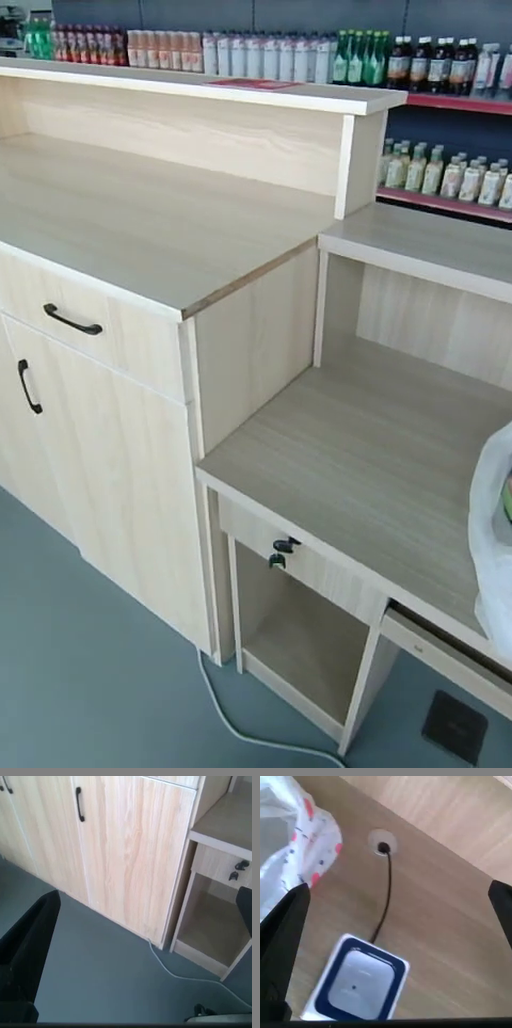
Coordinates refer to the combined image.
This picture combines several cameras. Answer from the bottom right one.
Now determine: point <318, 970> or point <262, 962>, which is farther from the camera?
Point <318, 970> is farther.

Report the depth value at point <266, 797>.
Maybe 34.6 centimetres.

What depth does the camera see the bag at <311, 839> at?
Approximately 32.8 centimetres.

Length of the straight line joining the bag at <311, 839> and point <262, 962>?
About 28.7 centimetres apart.

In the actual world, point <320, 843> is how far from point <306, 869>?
approx 5.1 centimetres

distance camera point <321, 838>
The depth is 35.2 centimetres.

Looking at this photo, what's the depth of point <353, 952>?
Close to 31.1 centimetres.

